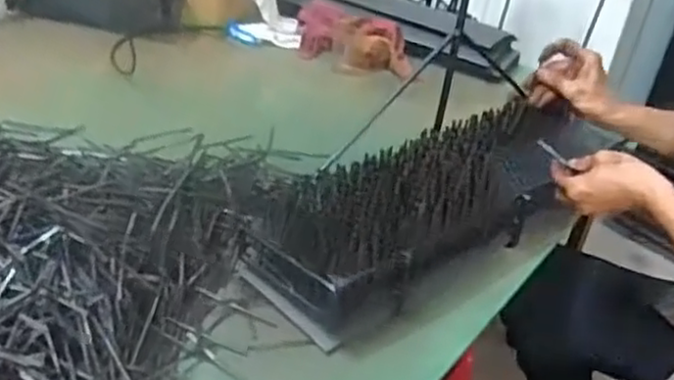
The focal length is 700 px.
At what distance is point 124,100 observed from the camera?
122.8 cm

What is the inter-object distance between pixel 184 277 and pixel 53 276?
151 mm

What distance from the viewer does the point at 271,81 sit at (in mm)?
1340

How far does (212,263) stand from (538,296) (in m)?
0.534

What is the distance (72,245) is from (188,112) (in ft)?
2.283

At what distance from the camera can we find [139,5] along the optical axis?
133.1cm

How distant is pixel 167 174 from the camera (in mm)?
854

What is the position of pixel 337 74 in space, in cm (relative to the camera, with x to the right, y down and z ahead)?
(0.1, -22.0, 134.7)

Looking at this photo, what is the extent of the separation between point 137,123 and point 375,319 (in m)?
0.707

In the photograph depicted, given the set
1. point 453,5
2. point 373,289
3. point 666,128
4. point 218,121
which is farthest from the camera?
point 453,5

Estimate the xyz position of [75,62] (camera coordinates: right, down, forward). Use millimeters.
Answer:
(-448, -219, 1206)

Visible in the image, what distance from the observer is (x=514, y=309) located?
108.4 centimetres

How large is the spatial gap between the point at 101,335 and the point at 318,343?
0.667 feet

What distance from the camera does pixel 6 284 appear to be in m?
0.564

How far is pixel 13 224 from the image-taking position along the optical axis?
59.2cm

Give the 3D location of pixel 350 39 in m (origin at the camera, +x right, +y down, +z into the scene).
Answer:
(0.025, -0.282, 1.318)

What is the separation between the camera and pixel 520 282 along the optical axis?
83.0 cm

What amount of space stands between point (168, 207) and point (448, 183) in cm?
30.6

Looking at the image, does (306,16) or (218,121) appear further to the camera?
(306,16)

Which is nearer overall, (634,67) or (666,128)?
(666,128)

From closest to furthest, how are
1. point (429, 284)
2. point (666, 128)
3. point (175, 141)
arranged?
point (429, 284), point (666, 128), point (175, 141)

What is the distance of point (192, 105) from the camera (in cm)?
129.1

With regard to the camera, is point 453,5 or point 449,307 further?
point 453,5
